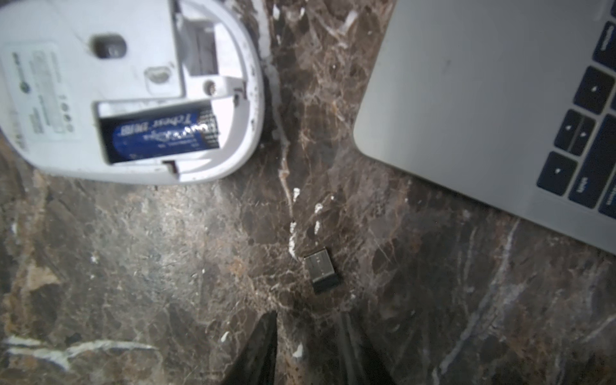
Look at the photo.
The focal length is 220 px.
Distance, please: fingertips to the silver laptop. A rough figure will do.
About 123 millimeters.
